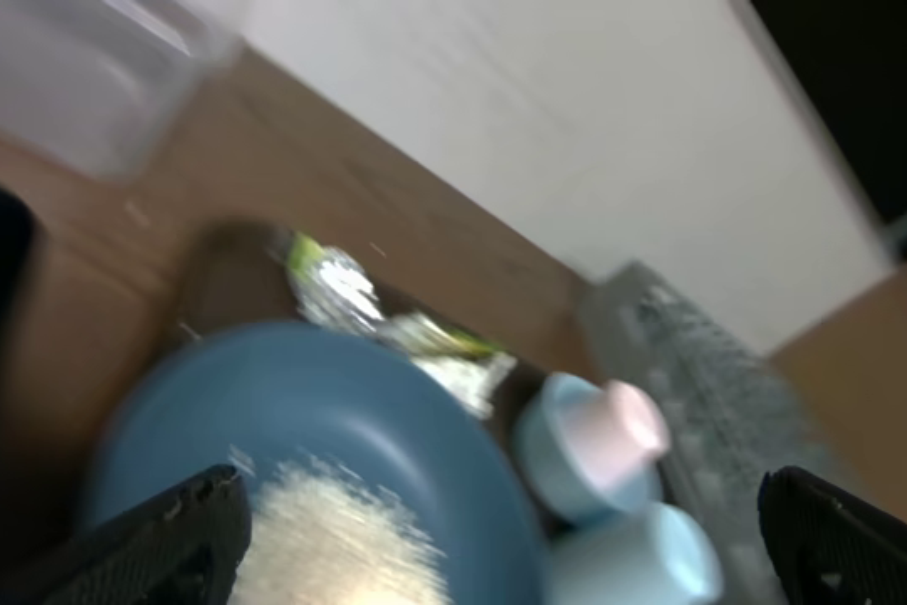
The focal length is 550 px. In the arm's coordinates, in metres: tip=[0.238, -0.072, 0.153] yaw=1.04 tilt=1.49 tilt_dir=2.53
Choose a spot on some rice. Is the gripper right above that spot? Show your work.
Rice: pixel (343, 552)
Where the gripper would land: below the picture
Offset right in the picture ≈ 0.061 m
Offset up in the picture ≈ 0.087 m
Picture right, in the arm's axes = (cos(yaw), sin(yaw)) = (cos(1.04), sin(1.04)) = (0.506, 0.862)
Picture up, in the arm's axes = (-sin(yaw), cos(yaw)) = (-0.862, 0.506)
Move = offset right · picture right + offset up · picture up = 0.061 · (0.506, 0.862) + 0.087 · (-0.862, 0.506) = (-0.044, 0.097) m
Target = tip + move = (0.238, -0.072) + (-0.044, 0.097) = (0.194, 0.025) m
Length of the move = √((-0.044)² + 0.097²) = 0.107 m
Lined up (within 0.02 m)? 0.107 ≥ 0.02, so no
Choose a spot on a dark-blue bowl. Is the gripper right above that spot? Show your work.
Dark-blue bowl: pixel (288, 392)
Where the gripper would land: below the picture
Offset right in the picture ≈ 0.003 m
Offset up in the picture ≈ 0.142 m
Picture right, in the arm's axes = (cos(yaw), sin(yaw)) = (cos(1.04), sin(1.04)) = (0.506, 0.862)
Picture up, in the arm's axes = (-sin(yaw), cos(yaw)) = (-0.862, 0.506)
Move = offset right · picture right + offset up · picture up = 0.003 · (0.506, 0.862) + 0.142 · (-0.862, 0.506) = (-0.121, 0.074) m
Target = tip + move = (0.238, -0.072) + (-0.121, 0.074) = (0.117, 0.002) m
Length of the move = √((-0.121)² + 0.074²) = 0.142 m
Lined up (within 0.02 m)? 0.142 ≥ 0.02, so no
